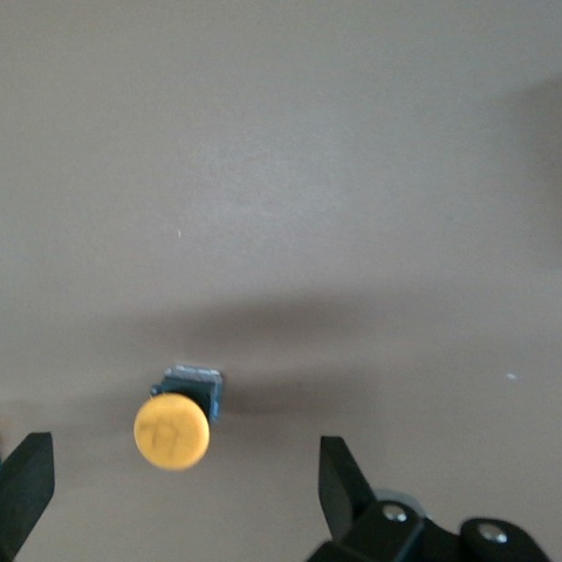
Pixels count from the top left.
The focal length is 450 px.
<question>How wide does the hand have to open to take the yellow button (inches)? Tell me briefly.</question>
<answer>Just about 1.5 in.</answer>
